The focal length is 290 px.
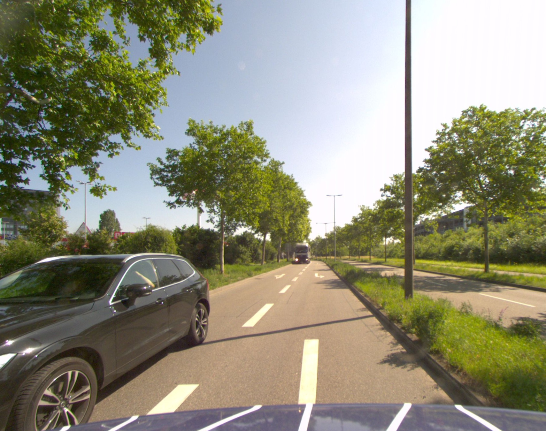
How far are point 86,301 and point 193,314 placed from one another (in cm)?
155

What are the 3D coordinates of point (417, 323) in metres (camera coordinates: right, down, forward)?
(2.18, 1.61, 3.95)

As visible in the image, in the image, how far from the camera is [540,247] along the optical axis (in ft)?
84.8

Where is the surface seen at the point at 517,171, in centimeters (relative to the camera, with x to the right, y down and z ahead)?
(1423, -259, 1573)

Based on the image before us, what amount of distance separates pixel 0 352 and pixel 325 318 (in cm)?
616

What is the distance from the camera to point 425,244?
62.7m

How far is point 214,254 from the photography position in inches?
1348

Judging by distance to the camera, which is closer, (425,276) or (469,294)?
(469,294)

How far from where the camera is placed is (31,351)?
7.82 feet

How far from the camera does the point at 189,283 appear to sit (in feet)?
17.7

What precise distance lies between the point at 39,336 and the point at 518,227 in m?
45.9

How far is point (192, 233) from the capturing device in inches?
1359

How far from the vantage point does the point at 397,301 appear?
7.44 meters

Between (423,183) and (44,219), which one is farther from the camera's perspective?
(423,183)

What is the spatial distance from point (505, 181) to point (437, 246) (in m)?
46.4

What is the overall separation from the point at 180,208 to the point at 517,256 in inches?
1337

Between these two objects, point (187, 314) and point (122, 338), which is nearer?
point (122, 338)

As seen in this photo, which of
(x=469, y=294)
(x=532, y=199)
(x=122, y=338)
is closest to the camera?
(x=122, y=338)

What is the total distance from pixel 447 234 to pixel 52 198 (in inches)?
2596

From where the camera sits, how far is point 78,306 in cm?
427

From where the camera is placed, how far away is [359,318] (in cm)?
704

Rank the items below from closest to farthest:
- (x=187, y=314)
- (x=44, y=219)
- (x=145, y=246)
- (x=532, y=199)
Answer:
(x=187, y=314)
(x=44, y=219)
(x=532, y=199)
(x=145, y=246)

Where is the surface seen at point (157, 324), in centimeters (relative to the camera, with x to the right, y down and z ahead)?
(-151, 146, 392)
